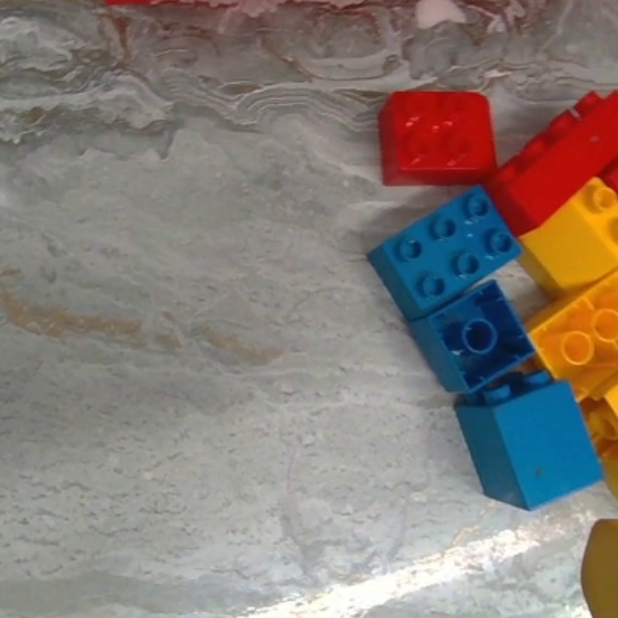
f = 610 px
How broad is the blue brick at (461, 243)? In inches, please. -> To grasp the blue brick at (461, 243), the gripper must open about 1.2 in.
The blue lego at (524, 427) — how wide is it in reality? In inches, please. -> To grasp the blue lego at (524, 427), the gripper must open about 1.7 in.
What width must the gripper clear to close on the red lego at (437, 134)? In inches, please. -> The real width of the red lego at (437, 134) is roughly 1.7 in.
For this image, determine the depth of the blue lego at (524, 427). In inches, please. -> The z-distance from the camera to the blue lego at (524, 427) is 8.4 in.
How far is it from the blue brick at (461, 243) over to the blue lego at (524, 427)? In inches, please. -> A straight line from the blue brick at (461, 243) to the blue lego at (524, 427) would be 2.8 in long.
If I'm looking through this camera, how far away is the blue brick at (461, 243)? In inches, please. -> From the viewpoint of this photo, the blue brick at (461, 243) is 9.0 in away.
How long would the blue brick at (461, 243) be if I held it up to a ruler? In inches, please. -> The length of the blue brick at (461, 243) is about 2.0 in.
